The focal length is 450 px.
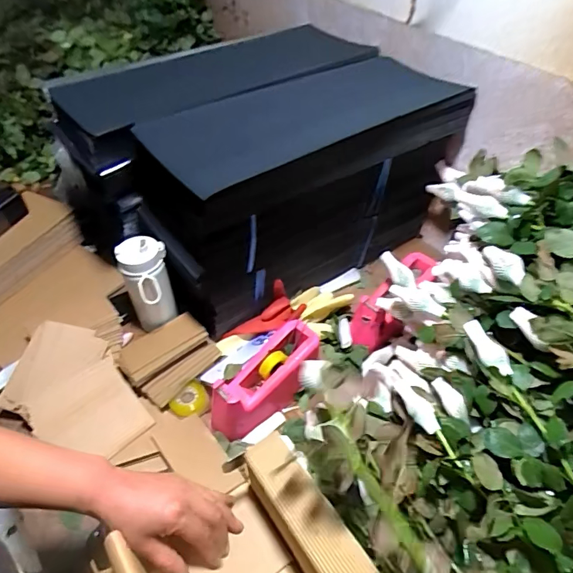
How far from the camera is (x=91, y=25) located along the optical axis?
154.4 centimetres

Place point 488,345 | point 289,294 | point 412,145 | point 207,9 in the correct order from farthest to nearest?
point 207,9
point 289,294
point 412,145
point 488,345

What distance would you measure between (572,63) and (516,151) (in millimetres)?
150

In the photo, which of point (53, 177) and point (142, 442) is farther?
point (53, 177)

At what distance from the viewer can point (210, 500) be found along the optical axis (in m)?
0.51

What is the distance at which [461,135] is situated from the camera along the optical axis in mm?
817

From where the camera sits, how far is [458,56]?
819mm

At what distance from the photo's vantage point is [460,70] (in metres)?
0.82

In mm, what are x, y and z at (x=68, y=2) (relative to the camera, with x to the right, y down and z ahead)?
(-856, -1113, 1775)

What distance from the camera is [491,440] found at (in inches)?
21.02

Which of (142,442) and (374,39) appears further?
(374,39)

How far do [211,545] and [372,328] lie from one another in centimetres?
44.3

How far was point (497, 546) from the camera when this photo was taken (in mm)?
534

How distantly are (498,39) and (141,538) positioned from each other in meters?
0.88

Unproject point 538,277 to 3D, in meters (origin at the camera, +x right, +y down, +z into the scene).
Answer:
(0.322, -0.011, 0.580)

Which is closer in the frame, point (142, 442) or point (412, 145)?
point (142, 442)

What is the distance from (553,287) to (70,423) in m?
0.71

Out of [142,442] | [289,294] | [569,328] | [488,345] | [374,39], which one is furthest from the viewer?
[374,39]

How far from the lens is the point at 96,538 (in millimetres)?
602

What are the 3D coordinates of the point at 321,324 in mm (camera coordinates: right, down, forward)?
(65, 72, 845)

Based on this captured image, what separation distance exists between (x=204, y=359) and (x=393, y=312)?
33.4 centimetres

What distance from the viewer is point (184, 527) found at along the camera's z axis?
1.509 ft

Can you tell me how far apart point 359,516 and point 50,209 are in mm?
913
